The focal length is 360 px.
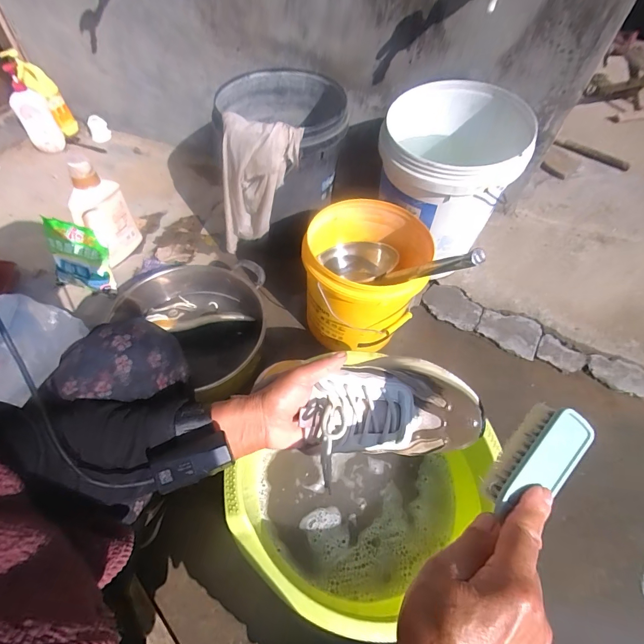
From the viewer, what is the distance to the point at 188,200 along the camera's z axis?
3.982ft

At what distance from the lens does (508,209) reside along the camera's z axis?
1154 millimetres

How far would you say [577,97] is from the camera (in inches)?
36.24

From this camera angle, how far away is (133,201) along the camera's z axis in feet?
3.911

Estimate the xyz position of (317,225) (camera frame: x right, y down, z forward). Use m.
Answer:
(-0.014, -0.223, 0.853)

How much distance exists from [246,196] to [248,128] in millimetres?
154

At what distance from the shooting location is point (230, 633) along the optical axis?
1.828ft

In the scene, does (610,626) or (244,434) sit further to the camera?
(610,626)

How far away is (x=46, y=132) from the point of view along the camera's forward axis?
4.020 ft

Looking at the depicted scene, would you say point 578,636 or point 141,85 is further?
point 141,85

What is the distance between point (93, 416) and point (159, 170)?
121.8cm

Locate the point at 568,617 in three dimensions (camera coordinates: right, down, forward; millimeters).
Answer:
(420, 508, 630)

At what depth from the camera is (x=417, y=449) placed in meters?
0.405

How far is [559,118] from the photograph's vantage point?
3.147 feet

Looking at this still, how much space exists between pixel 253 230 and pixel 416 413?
27.65 inches

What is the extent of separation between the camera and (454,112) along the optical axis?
2.966ft

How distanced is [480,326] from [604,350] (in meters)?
0.298

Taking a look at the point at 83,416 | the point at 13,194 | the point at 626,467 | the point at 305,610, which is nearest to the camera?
the point at 83,416

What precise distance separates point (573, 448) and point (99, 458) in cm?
39.2

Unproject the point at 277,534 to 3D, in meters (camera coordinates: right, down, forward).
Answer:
(-0.075, 0.351, 0.583)

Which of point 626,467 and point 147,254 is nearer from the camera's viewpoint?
point 626,467

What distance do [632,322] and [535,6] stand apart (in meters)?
0.769

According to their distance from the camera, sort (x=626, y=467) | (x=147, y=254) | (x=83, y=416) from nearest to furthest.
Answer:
(x=83, y=416), (x=626, y=467), (x=147, y=254)
